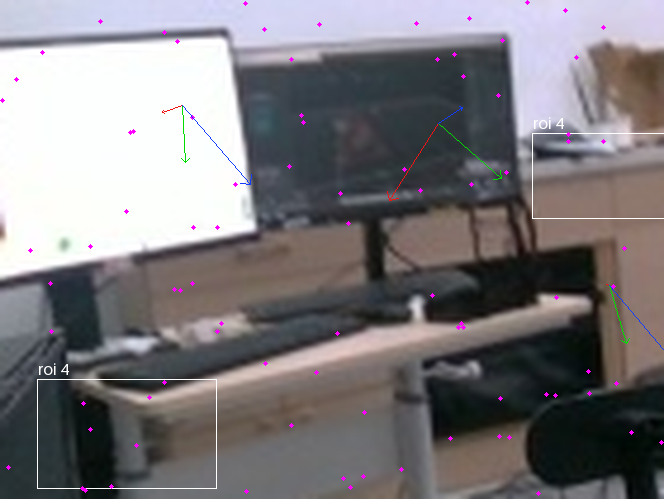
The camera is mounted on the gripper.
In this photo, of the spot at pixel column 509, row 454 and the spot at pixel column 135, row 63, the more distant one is the spot at pixel column 509, row 454.
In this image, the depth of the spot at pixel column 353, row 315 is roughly 1.70 metres.
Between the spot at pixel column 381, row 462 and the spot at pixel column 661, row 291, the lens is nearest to the spot at pixel column 381, row 462.
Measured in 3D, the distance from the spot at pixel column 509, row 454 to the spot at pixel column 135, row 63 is 1.59 metres.
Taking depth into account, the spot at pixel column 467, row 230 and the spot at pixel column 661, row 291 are 0.68 metres apart.
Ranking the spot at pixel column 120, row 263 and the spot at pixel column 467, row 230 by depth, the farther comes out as the spot at pixel column 467, row 230.
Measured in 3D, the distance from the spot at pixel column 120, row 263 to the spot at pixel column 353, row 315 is 0.38 metres.
